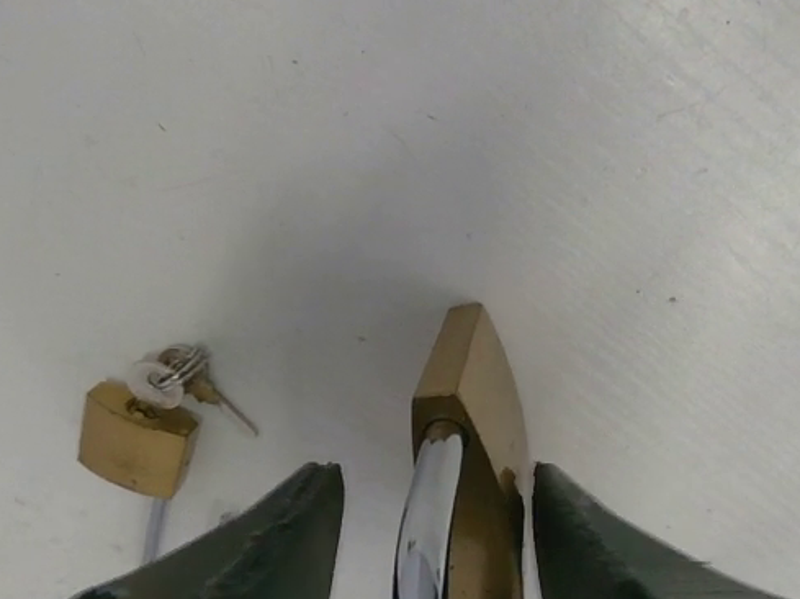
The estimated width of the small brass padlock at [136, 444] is 0.03 metres.
